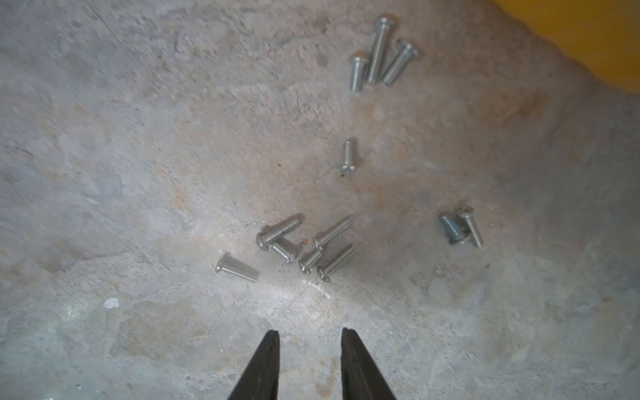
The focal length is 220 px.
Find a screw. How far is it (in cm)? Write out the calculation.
Position in the image: (347, 253)
Endpoints: (320, 277), (350, 244)
Span in pixels = sqrt((350 - 320)^2 + (277 - 244)^2) = 45 px
Physical span: about 2.3 cm
Depth = focal length * physical span / span in pixels = 220 * 2.3 / 45 = 11.2 cm
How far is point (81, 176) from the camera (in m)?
0.118
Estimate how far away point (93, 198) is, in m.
0.120
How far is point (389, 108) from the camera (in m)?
0.108
